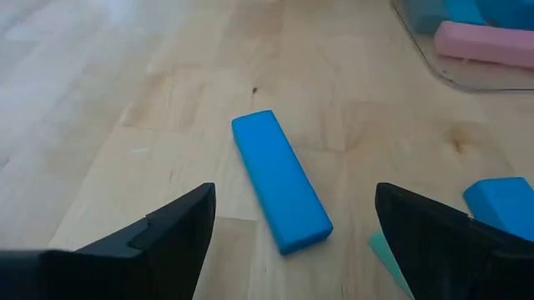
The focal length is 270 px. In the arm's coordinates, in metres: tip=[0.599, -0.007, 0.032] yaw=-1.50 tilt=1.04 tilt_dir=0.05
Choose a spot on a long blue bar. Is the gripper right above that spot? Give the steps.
Long blue bar: at (279, 180)
Going straight down, the gripper lands at: (291, 213)
Gap right in the image ≈ -0.005 m
Gap up in the image ≈ 0.016 m
Image right, in the arm's axes = (cos(yaw), sin(yaw)) = (cos(-1.50), sin(-1.50)) = (0.071, -0.997)
Image up, in the arm's axes = (-sin(yaw), cos(yaw)) = (0.997, 0.071)
Move = gap right × image right + gap up × image up = -0.005 × (0.071, -0.997) + 0.016 × (0.997, 0.071) = (0.016, 0.006) m
New position = tip + move = (0.599, -0.007) + (0.016, 0.006) = (0.615, -0.001) m
Distance to move = √(0.016² + 0.006²) = 0.017 m
Lined up (within 0.02 m)? 0.017 < 0.02, so yes
